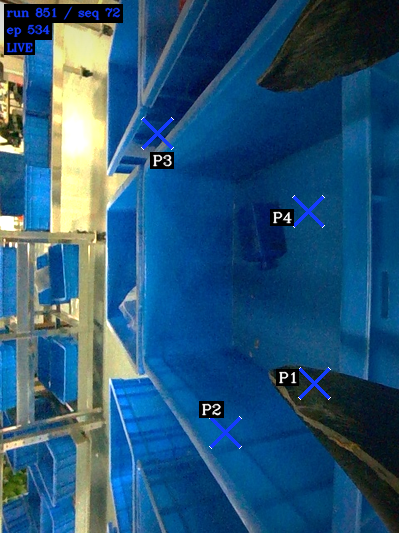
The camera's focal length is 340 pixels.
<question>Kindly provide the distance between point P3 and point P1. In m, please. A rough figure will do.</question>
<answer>0.64 metres</answer>
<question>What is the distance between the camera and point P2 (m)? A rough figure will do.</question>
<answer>0.31 metres</answer>
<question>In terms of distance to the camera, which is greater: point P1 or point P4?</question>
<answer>point P4</answer>
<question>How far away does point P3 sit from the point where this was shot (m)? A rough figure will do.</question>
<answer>0.65 metres</answer>
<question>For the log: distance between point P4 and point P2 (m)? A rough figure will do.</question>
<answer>0.26 metres</answer>
